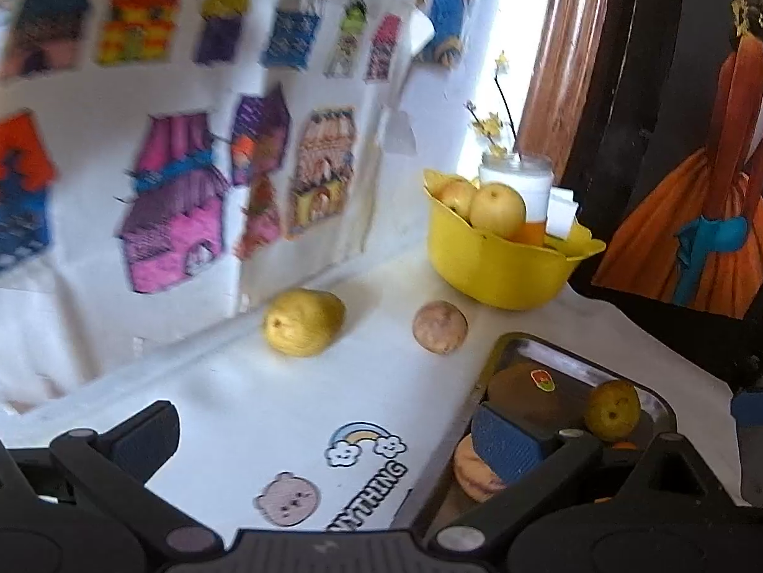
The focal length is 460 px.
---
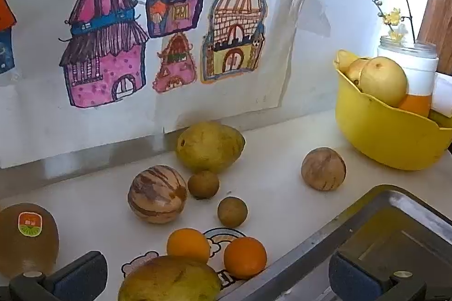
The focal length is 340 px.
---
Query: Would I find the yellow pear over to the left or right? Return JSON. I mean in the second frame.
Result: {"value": "right"}
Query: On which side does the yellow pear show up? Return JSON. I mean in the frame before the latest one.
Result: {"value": "right"}
